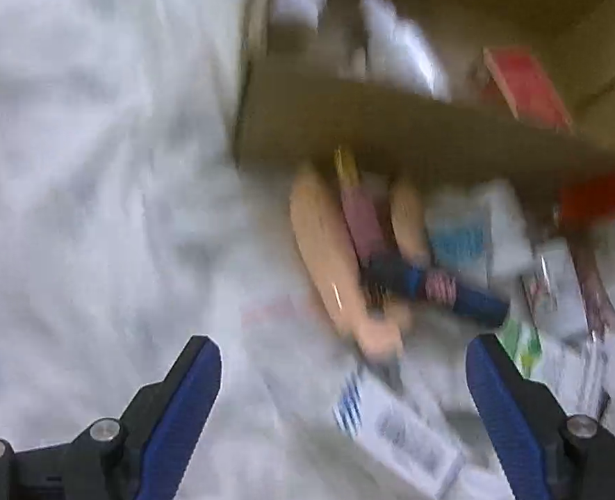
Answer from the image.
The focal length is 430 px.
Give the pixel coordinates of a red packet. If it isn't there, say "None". (526, 85)
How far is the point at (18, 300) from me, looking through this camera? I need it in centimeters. 18.1 cm
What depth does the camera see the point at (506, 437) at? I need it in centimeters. 8.1 cm
